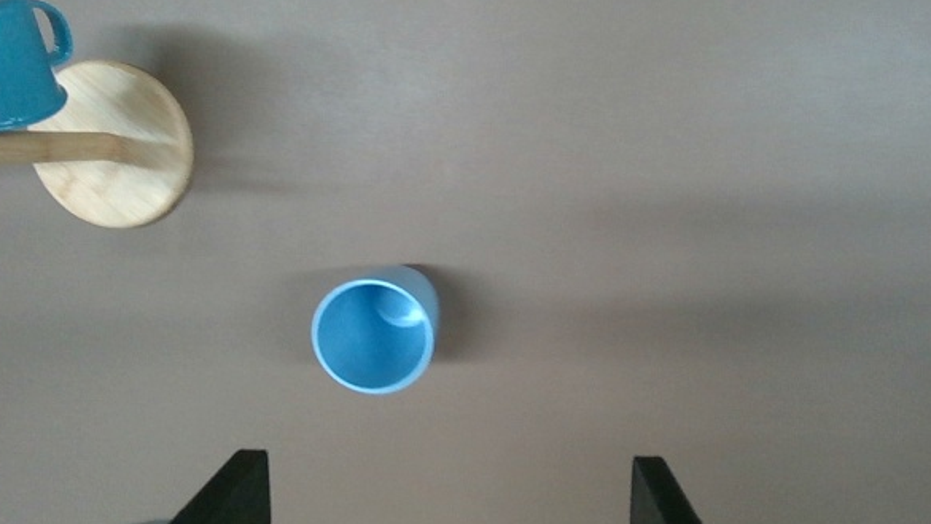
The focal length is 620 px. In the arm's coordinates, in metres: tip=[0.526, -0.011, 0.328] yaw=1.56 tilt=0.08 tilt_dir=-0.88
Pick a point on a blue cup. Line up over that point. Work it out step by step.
Blue cup: at (19, 94)
Going straight down, the gripper lands at: (504, 275)
Error right in the image ≈ -0.277 m
Error up in the image ≈ 0.133 m
Image right, in the arm's axes = (cos(yaw), sin(yaw)) = (cos(1.56), sin(1.56)) = (0.011, 1.000)
Image up, in the arm's axes = (-sin(yaw), cos(yaw)) = (-1.000, 0.011)
Move = error right · image right + error up · image up = -0.277 · (0.011, 1.000) + 0.133 · (-1.000, 0.011) = (-0.136, -0.276) m
Goal = tip + move = (0.526, -0.011) + (-0.136, -0.276) = (0.390, -0.287) m
Length of the move = √((-0.136)² + (-0.276)²) = 0.308 m
Lined up already (within 0.02 m)? 0.308 ≥ 0.02, so no
